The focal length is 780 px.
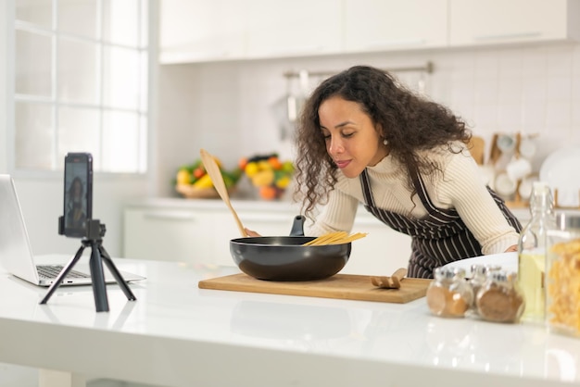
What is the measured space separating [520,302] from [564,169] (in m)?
2.84

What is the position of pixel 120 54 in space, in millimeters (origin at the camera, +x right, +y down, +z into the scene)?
(-987, -814, 4535)

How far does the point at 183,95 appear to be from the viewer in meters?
4.89

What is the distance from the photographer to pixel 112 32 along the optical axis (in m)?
4.46

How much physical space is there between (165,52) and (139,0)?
1.12 feet

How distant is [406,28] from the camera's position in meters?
3.96

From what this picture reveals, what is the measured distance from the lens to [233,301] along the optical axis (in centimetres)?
144

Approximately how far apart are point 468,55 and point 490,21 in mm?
433

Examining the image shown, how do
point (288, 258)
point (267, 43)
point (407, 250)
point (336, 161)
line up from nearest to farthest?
point (288, 258), point (336, 161), point (407, 250), point (267, 43)

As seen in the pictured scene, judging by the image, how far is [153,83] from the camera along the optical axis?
4.67m

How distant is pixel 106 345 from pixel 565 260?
681 millimetres

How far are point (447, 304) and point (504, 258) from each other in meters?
0.31

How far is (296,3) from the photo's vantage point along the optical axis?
13.9 ft

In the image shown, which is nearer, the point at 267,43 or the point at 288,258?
the point at 288,258

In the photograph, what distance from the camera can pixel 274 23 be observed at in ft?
14.1

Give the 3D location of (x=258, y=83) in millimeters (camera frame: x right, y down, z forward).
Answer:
(-198, -680, 4812)

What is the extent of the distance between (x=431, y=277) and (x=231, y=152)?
106 inches

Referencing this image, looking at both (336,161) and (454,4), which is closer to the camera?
(336,161)

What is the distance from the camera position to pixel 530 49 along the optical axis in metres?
4.05

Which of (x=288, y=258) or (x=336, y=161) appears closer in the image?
(x=288, y=258)

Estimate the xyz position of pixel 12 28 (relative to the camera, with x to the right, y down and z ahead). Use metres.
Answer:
(-1.32, -0.78, 3.68)

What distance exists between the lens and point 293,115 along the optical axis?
4602 millimetres

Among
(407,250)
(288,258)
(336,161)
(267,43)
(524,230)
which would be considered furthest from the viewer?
(267,43)
